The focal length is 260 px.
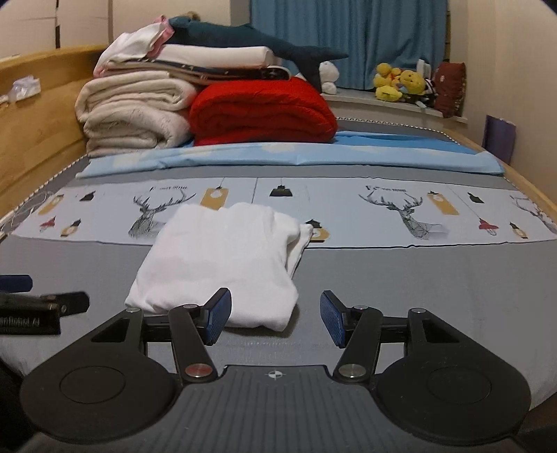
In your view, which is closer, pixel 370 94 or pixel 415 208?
pixel 415 208

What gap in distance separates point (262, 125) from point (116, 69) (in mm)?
750

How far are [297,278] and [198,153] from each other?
2.171ft

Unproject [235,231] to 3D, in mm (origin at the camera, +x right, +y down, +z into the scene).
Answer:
(-70, -5, 451)

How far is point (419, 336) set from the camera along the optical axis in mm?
68

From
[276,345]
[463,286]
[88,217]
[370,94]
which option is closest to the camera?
[276,345]

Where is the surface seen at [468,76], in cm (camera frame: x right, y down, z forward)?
(121.5, -99.2, 107.0)

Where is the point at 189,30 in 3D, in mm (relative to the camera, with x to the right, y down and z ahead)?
(-403, -945, 888)

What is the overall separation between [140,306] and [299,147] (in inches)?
29.94

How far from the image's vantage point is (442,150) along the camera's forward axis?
99.7 centimetres

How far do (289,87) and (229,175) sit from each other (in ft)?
1.522

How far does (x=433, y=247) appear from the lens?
0.476 meters

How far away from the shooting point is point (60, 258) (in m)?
0.455

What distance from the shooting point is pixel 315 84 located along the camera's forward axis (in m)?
1.044

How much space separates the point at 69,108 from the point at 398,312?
1.490 meters

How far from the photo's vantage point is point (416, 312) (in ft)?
0.272

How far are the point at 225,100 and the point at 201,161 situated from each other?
26.2cm

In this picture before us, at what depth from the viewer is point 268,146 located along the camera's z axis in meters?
0.925

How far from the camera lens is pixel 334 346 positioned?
12.49 inches

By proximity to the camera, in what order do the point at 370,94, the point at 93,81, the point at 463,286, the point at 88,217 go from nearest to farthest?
the point at 463,286 < the point at 88,217 < the point at 93,81 < the point at 370,94

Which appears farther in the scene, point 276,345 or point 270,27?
point 270,27

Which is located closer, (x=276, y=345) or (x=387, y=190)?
(x=276, y=345)

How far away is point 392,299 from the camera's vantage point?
1.231 ft
